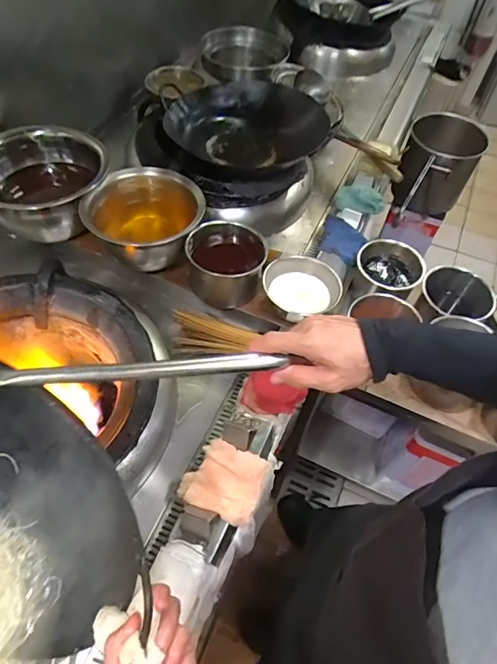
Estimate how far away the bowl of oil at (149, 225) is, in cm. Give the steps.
Opposite edges: (82, 198), (174, 261)
Actual size ≈ 26.3 cm
Size in pixels = √((174 - 82)² + (261 - 198)²) = 112 px
Focal length ≈ 430 px
Distance from the camera = focal length · actual size / size in pixels = 430 · 26.3 / 112 = 101.0 cm
